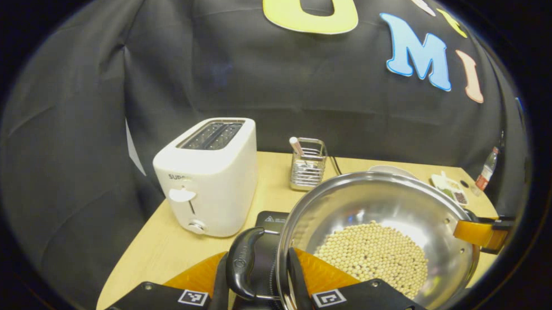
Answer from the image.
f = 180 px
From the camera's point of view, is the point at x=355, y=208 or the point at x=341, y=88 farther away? The point at x=341, y=88.
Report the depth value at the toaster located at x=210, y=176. Around 207 millimetres.
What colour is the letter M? Light blue with a white edge
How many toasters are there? There is one toaster.
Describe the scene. A toaster, a metal holder and a shiny metal pan containing small, round, pale pieces are on a light wooden table. Dark fabric hangs behind them with colourful letters on it. Gripper parts with orange pads and square markers are visible at the bottom.
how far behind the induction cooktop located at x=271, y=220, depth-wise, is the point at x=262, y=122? Around 298 millimetres.
